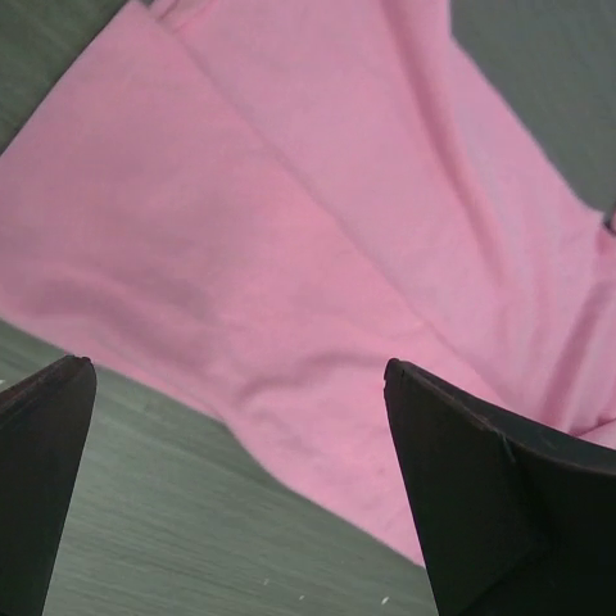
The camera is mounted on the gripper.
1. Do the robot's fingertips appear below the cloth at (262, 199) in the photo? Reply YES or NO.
YES.
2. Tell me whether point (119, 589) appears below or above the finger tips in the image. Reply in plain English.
Point (119, 589) appears below the finger tips in the image.
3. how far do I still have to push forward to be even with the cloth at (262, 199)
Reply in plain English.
Close to 13.5cm.
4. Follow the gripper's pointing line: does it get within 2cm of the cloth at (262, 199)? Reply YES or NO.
NO
